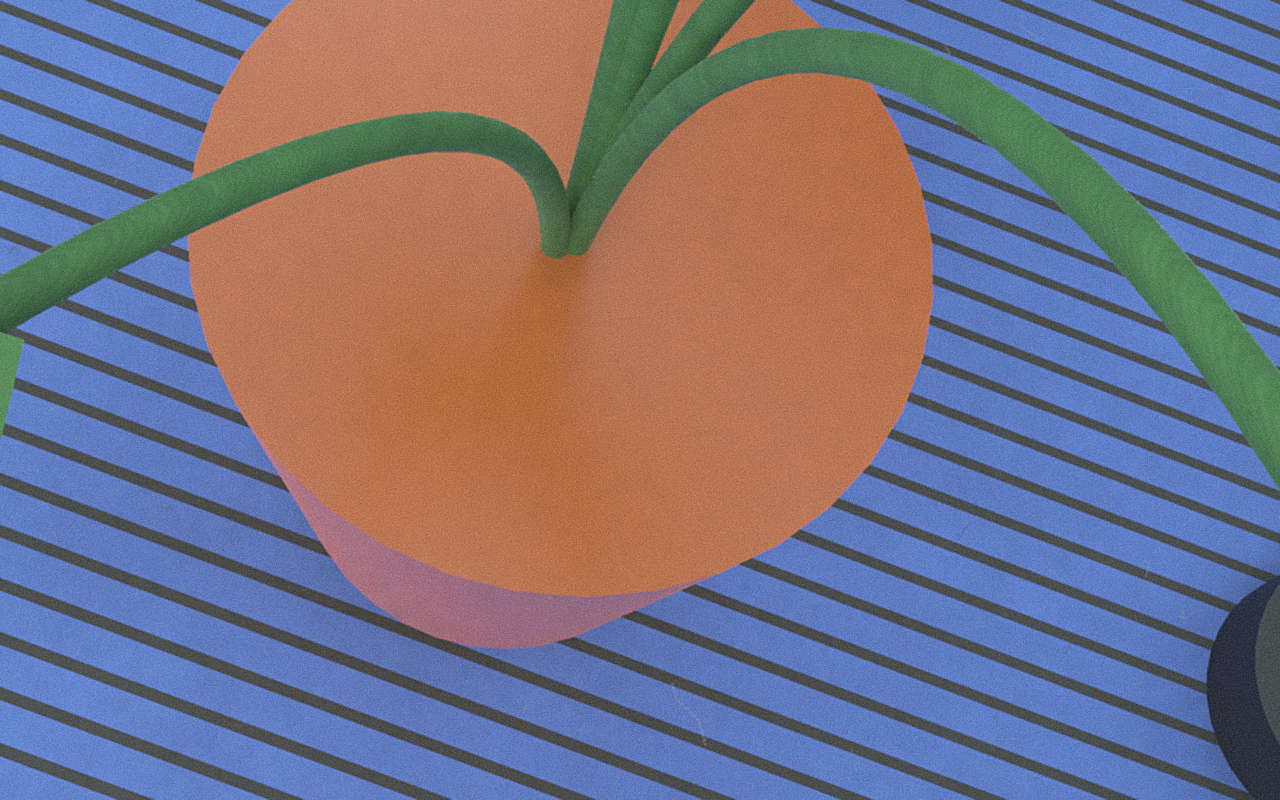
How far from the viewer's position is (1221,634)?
1.154ft

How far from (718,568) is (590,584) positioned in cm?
1.6

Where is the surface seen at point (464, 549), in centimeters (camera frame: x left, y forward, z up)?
(2.2, 24.4, -1.8)

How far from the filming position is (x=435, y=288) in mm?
256

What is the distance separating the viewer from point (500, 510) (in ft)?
0.81

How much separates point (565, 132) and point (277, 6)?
12.1 cm

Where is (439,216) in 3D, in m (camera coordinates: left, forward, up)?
(0.026, 0.259, 0.024)

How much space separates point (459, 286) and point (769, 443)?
4.5cm

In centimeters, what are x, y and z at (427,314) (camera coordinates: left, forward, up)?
(2.7, 25.4, 1.1)

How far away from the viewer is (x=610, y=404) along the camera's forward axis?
25.4 cm

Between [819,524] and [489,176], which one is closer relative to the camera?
[489,176]

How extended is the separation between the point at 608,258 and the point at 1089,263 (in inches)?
5.75

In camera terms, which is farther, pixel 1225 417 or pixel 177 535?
pixel 1225 417

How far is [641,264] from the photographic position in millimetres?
262

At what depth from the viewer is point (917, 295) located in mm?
267

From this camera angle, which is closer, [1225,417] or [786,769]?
[786,769]

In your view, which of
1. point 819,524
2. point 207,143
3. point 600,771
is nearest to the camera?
point 207,143

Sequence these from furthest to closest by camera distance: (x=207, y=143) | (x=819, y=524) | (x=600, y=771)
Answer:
(x=819, y=524) → (x=600, y=771) → (x=207, y=143)

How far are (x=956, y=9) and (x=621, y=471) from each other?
0.18m

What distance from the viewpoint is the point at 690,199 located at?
0.27 metres

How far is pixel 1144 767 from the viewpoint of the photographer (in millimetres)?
343

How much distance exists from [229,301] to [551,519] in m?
0.05

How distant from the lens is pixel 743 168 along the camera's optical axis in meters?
0.27
